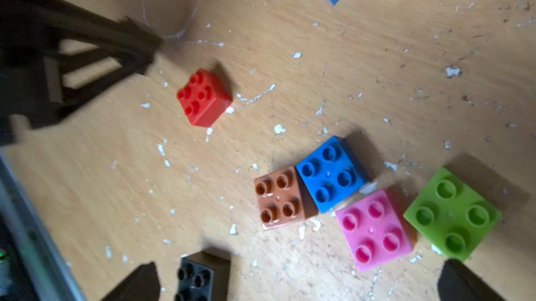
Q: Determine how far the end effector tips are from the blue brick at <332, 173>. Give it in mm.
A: About 83mm.
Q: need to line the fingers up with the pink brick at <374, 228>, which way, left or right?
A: Right.
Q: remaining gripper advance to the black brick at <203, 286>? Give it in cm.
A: About 6.5cm.
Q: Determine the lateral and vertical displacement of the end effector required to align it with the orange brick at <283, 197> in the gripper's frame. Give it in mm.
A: Left by 6mm and down by 41mm.
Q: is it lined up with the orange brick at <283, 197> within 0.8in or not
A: No.
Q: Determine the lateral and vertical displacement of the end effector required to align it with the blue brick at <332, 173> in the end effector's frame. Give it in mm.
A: Right by 23mm and down by 20mm.
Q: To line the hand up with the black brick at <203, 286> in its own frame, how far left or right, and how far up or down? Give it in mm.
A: Left by 60mm and down by 100mm.
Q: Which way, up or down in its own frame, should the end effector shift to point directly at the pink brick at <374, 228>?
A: Down.
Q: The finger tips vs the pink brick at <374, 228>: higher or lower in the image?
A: Lower.
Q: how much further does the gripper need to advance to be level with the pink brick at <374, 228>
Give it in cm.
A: About 5.2cm.
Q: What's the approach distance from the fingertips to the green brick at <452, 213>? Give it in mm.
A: About 45mm.
